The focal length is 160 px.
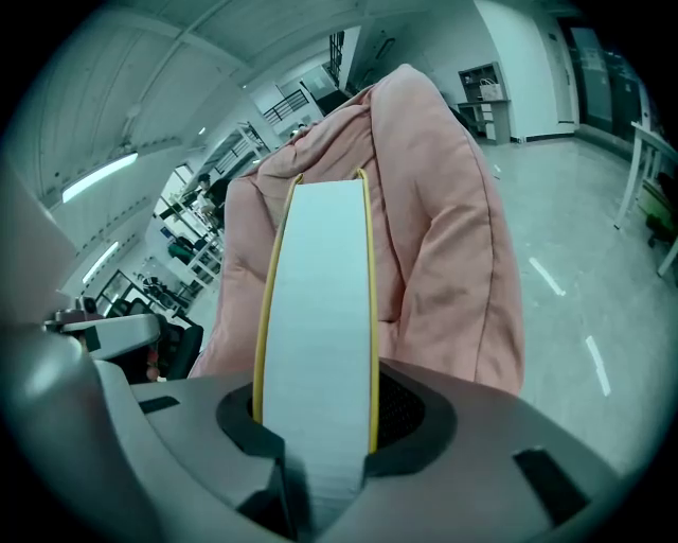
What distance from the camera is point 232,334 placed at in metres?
0.37

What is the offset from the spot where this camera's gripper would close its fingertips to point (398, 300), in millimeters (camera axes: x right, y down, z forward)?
(131, -2, 212)

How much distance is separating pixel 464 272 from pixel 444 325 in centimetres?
5.4

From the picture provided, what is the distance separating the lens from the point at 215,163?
6.946 ft

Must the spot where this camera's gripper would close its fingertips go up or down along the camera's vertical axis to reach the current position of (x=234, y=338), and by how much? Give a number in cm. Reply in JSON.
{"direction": "down", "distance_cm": 11.4}

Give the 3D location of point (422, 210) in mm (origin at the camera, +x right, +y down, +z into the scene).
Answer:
(109, -87, 188)

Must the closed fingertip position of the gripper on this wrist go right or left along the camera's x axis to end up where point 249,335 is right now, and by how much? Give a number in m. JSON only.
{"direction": "left", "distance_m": 0.241}

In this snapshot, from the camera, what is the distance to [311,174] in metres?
0.33

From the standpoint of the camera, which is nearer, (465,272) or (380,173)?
(465,272)

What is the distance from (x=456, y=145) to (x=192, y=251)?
6.05 metres

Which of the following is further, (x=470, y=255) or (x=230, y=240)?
(x=230, y=240)

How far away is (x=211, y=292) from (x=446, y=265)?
3815mm

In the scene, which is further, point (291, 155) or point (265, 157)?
point (265, 157)

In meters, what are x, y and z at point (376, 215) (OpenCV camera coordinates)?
(0.077, -0.125, 0.311)

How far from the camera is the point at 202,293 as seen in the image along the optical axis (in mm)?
3125

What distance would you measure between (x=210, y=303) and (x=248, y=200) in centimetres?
292.9

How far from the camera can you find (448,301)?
0.14m

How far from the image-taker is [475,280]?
0.383 feet

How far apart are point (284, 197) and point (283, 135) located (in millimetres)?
4534

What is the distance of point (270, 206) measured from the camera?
428 millimetres

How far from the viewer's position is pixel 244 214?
43.0cm

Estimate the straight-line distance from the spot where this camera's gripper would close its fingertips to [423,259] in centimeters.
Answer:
14.7

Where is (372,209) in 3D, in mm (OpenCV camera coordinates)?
(69, -140, 314)

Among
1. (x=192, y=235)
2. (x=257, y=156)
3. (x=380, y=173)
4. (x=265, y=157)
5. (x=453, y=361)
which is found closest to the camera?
(x=453, y=361)

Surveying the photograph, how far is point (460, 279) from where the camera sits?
129 millimetres

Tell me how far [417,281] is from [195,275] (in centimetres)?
353.3

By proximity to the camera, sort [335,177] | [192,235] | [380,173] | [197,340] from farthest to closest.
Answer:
[192,235]
[197,340]
[335,177]
[380,173]
